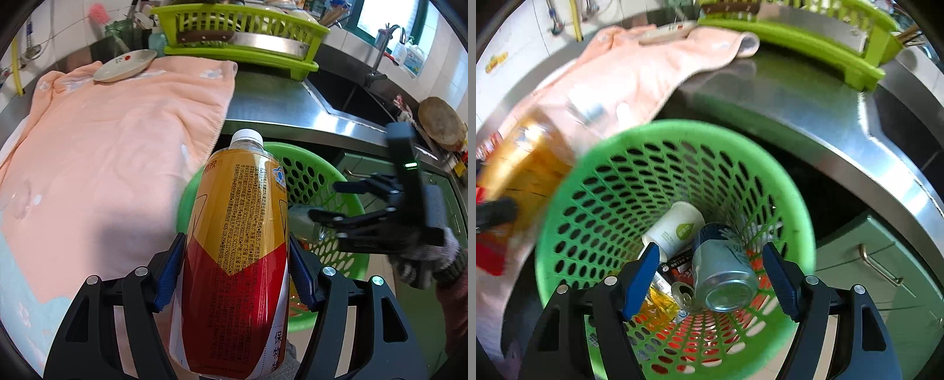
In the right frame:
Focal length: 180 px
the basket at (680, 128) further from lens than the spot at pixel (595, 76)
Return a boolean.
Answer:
false
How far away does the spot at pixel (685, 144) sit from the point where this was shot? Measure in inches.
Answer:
roughly 7.7 in
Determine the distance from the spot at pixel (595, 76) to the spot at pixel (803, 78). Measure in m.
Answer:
roughly 0.350 m
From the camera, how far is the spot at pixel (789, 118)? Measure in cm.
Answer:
roughly 13.9 cm
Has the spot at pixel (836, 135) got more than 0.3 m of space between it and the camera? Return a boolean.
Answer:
false
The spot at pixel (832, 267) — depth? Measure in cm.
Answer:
roughly 24.6 cm
